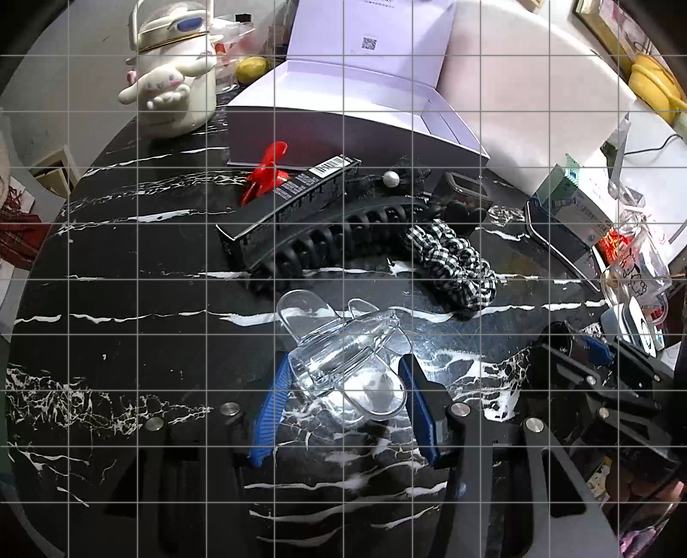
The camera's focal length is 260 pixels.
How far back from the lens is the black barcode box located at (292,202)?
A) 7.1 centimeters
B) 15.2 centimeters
B
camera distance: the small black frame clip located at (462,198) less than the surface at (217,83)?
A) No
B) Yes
B
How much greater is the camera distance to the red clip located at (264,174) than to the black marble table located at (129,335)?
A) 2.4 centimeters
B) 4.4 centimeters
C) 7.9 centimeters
B
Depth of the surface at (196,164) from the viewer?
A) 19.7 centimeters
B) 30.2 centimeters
A
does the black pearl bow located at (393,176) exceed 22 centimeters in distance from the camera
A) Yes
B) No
B
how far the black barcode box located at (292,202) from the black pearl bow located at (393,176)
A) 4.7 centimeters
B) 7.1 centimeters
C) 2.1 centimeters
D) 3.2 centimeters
B
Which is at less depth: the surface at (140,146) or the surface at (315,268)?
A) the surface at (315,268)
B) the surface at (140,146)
A
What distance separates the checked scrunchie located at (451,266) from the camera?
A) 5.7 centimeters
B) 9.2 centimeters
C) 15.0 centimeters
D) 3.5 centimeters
C
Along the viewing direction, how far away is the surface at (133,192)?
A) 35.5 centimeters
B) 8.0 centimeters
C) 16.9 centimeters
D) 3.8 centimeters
C
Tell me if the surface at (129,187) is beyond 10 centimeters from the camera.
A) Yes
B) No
A
